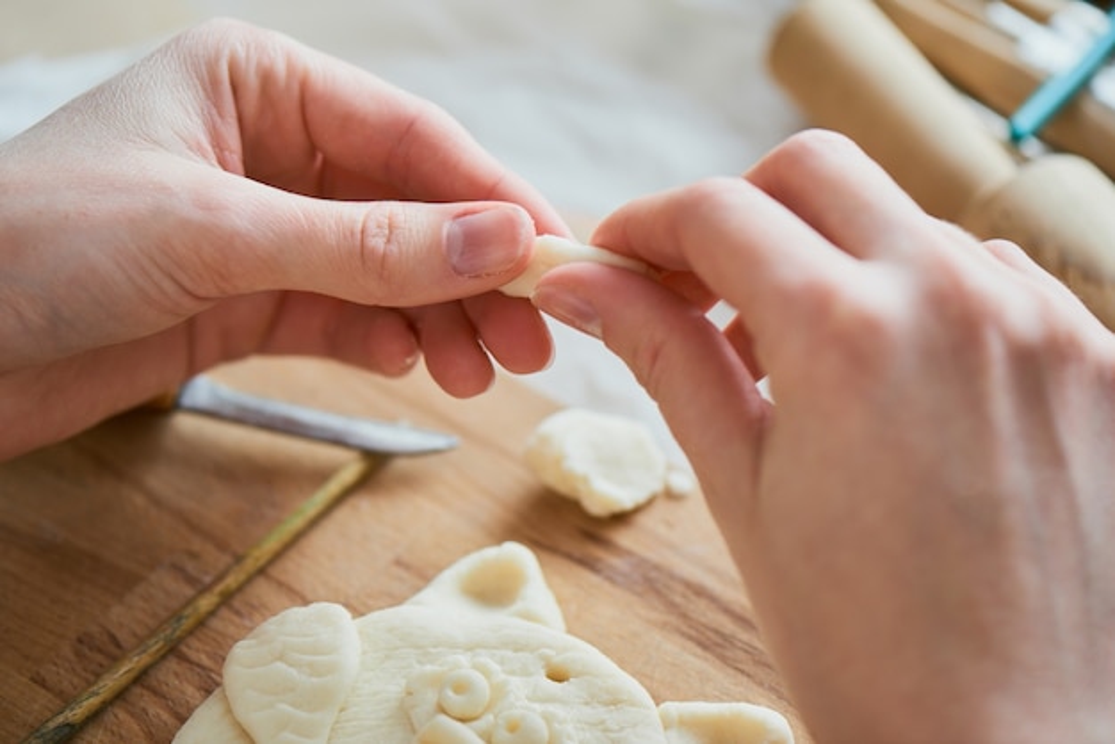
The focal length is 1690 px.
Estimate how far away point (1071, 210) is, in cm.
43.5
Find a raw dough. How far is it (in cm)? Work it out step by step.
Pixel: (601, 461)
Opposite edges: (528, 438), (691, 486)
Apparent size = √((691 - 528)² + (486 - 438)²) = 170 px
True size ≈ 4.3 cm
Depth = focal length · true size / apparent size = 1690 · 4.3 / 170 = 42.7 cm
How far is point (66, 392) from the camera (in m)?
0.416
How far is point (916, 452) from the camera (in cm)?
29.6
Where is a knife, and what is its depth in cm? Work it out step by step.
Pixel: (309, 419)
Opposite edges: (177, 394), (451, 447)
Apparent size = √((451 - 177)² + (447 - 394)²) = 279 px
True size ≈ 7.2 cm
Depth = focal length · true size / apparent size = 1690 · 7.2 / 279 = 43.6 cm
